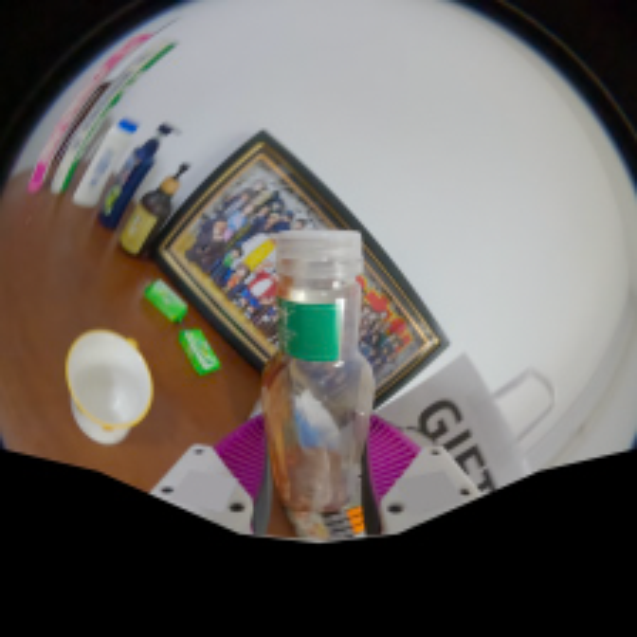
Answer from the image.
> How far off is the point at (399, 291) from whoever took this picture? Answer in a sentence.
It's 47.4 cm away.
> camera to the point at (385, 143) distance pls
Answer in a sentence.
The point at (385, 143) sits about 42.0 cm away.
> Does the point at (484, 311) appear closer to the camera than the point at (169, 209) in this picture? Write 1 for yes and 0 for no.
0
> What is the depth value of the point at (445, 419)? Tell me briefly.
35.3 cm, roughly.
> Identify the one closer to the camera: the point at (265, 157) or the point at (385, 351). Answer in a sentence.
It's the point at (265, 157).
> If you stretched a string from the point at (169, 209) straight to the point at (385, 143), how long would it be? Answer in a sentence.
They're about 45.2 cm apart.
> How much is the distance from the point at (484, 311) to the point at (445, 419)? Tell me briefly.
Looks like 34.3 cm.
